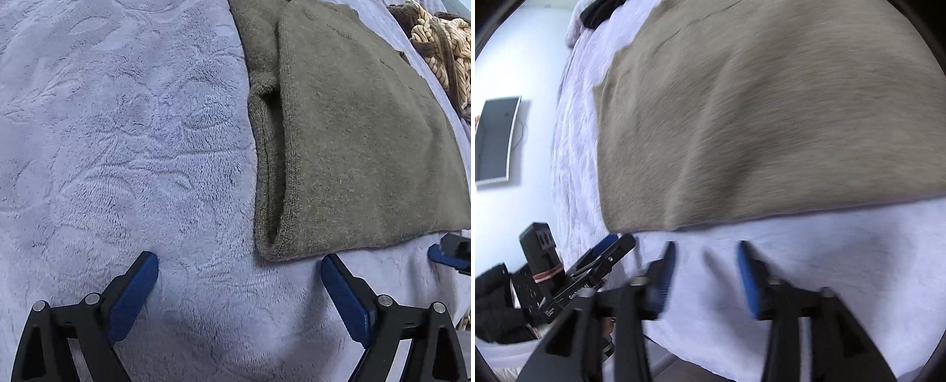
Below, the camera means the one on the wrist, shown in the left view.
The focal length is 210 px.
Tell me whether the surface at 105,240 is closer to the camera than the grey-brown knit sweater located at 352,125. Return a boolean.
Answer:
true
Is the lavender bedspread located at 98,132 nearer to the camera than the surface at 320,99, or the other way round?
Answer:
Going with the lavender bedspread located at 98,132.
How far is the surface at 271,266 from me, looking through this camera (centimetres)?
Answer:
It's about 10 cm away.
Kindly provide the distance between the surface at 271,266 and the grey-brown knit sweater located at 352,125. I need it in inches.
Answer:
Estimated: 5 in.
